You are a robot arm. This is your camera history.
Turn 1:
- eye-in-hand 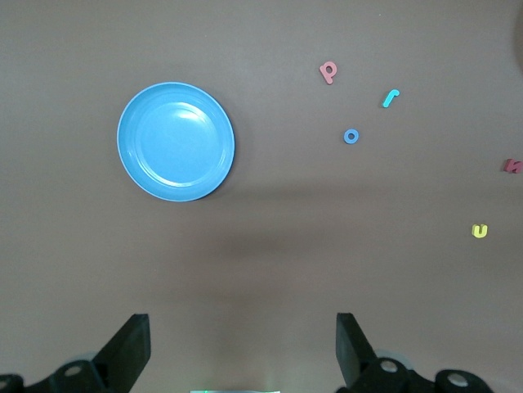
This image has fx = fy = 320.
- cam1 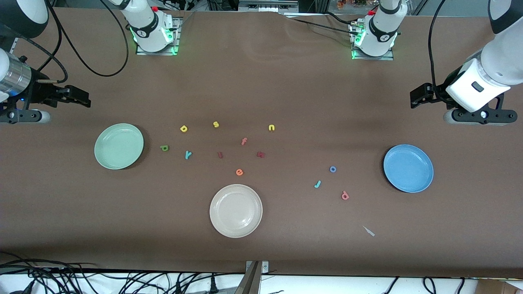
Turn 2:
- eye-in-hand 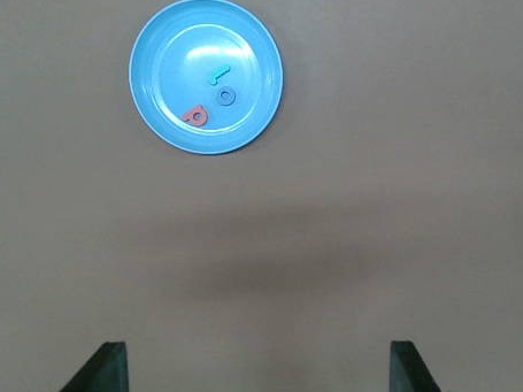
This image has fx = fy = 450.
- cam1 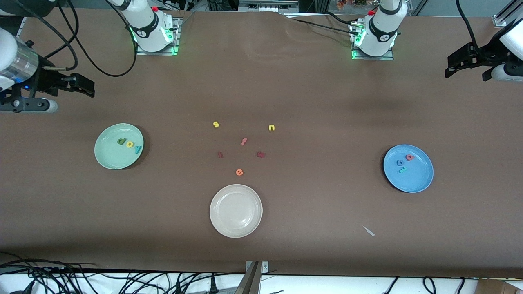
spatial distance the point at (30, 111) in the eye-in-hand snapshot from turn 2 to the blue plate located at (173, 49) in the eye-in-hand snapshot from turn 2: 21.4 cm
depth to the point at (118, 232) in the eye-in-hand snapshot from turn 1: 59.3 cm
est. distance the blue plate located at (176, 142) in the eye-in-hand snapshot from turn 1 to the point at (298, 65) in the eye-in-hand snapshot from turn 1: 24.2 cm
